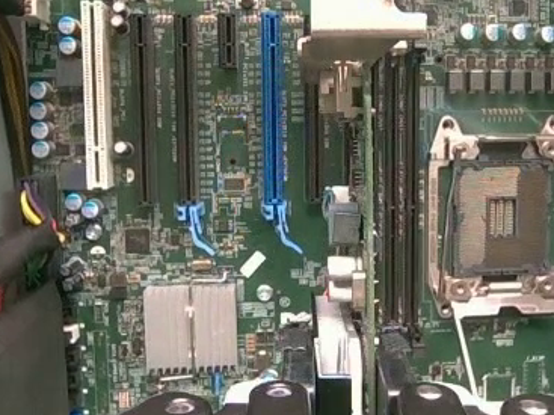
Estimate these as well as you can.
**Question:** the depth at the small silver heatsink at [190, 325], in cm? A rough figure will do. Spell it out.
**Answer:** thirty centimetres

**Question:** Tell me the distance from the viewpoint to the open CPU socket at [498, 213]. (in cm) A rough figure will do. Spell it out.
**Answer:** thirty centimetres

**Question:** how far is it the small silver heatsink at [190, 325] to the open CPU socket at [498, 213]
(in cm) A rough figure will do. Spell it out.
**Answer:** sixteen centimetres

